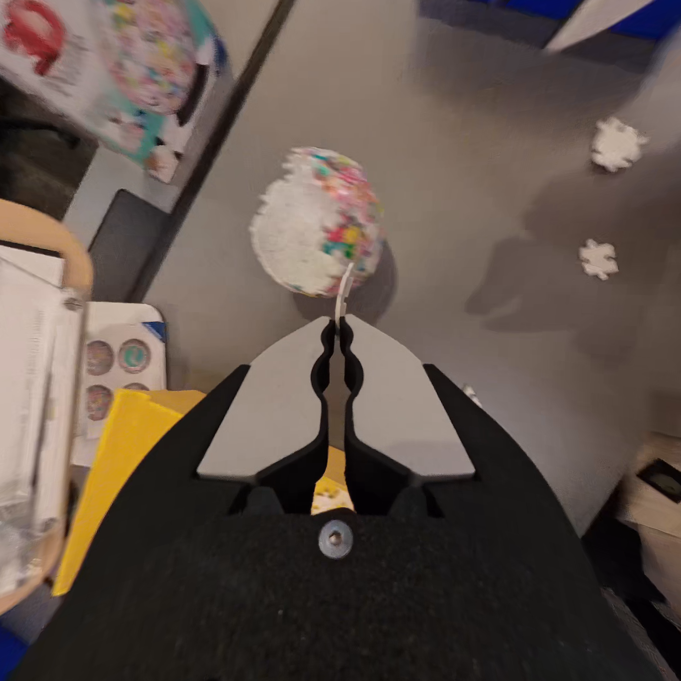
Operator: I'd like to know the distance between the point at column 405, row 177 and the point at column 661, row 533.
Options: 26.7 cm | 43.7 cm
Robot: 43.7 cm
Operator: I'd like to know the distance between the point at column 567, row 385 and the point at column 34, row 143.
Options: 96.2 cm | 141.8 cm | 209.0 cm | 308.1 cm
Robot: 209.0 cm
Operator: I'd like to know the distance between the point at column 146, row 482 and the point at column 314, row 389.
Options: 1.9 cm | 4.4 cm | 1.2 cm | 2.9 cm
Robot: 4.4 cm
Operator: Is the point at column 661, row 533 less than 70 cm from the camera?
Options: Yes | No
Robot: Yes
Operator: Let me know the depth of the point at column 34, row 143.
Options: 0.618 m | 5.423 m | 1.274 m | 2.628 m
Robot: 1.274 m
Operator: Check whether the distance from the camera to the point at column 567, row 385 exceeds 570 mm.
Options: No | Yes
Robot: No
